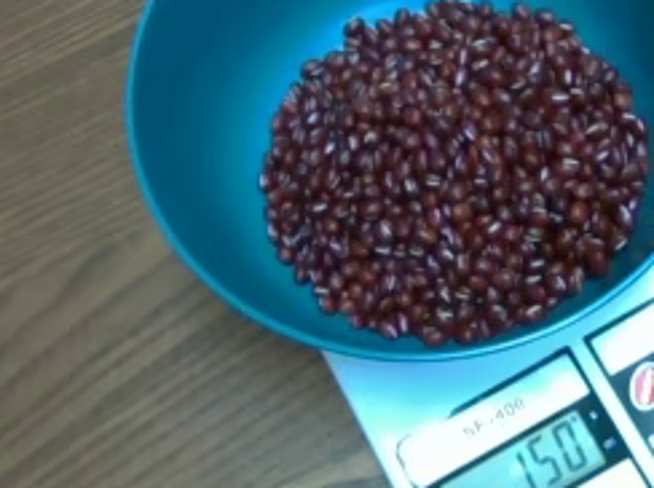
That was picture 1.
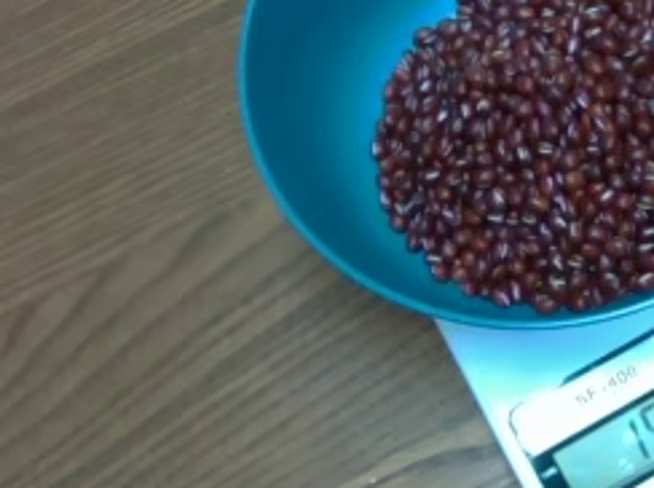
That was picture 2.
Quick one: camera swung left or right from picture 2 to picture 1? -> right
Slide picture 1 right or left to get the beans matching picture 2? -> right
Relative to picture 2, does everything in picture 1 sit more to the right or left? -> left
